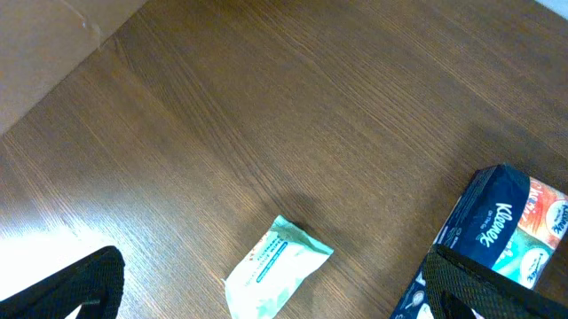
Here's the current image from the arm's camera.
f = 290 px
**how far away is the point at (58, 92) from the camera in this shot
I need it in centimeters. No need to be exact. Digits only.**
41

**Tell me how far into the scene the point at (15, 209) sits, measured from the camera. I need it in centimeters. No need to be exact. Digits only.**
38

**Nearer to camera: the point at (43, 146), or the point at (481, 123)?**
point at (481, 123)

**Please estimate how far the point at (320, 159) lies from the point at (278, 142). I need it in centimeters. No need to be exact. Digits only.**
6

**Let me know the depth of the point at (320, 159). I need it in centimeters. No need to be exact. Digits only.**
35

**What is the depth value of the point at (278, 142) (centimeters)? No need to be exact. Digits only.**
36

